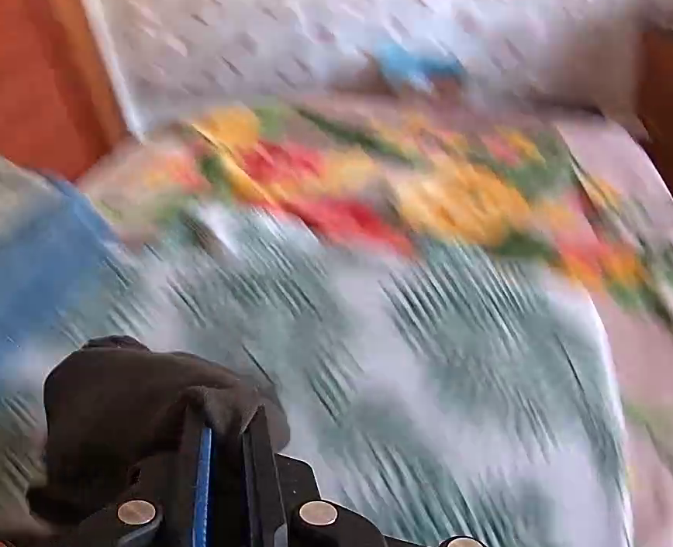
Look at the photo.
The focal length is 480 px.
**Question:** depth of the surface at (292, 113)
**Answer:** 1.31 m

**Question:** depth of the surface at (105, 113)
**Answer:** 1.30 m

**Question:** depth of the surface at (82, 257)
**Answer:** 0.47 m

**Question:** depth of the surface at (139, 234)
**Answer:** 0.87 m

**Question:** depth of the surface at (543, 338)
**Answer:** 0.36 m

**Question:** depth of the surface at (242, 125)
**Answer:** 1.27 m

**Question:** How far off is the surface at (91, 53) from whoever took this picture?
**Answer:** 1.86 m

